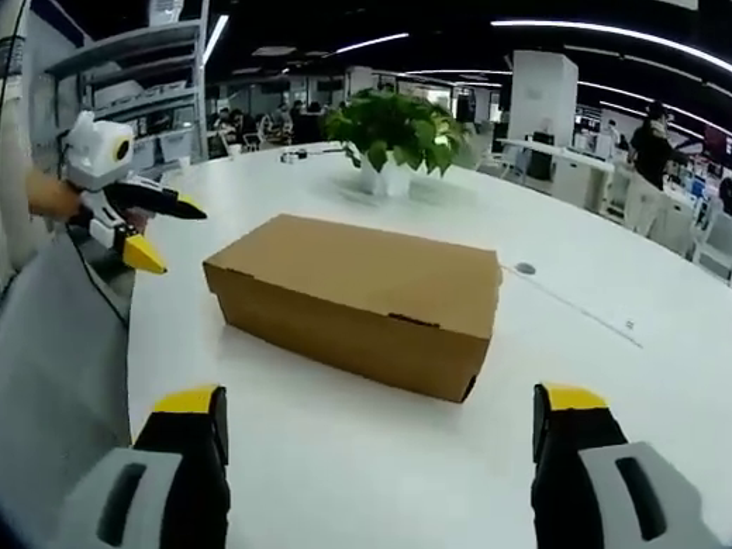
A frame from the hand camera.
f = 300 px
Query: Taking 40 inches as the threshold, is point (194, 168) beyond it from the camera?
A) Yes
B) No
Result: A
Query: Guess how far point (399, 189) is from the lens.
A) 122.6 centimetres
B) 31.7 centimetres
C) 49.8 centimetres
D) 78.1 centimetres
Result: D
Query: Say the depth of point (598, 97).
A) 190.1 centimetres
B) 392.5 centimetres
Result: B
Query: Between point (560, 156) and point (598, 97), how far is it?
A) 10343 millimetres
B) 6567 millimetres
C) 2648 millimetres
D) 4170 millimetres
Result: D
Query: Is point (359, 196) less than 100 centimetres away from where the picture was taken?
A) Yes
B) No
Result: A
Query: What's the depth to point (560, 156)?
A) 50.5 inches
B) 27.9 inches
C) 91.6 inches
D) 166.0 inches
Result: C
